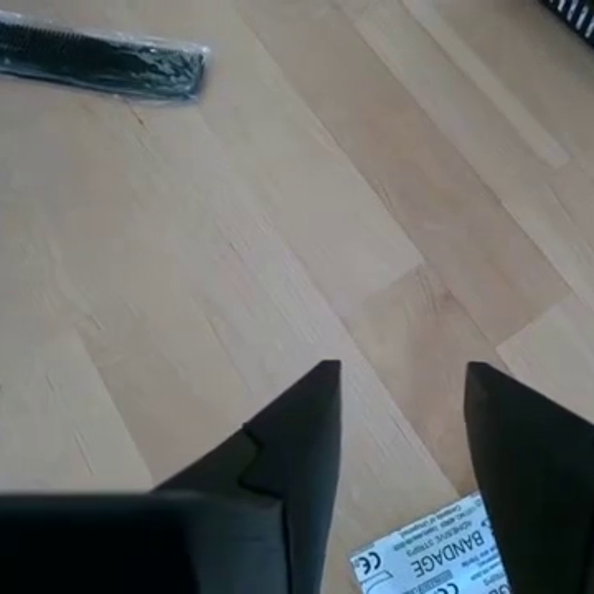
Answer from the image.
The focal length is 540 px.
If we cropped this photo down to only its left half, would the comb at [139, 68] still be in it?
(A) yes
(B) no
(A)
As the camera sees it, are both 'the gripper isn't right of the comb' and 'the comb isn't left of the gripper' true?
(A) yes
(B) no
(B)
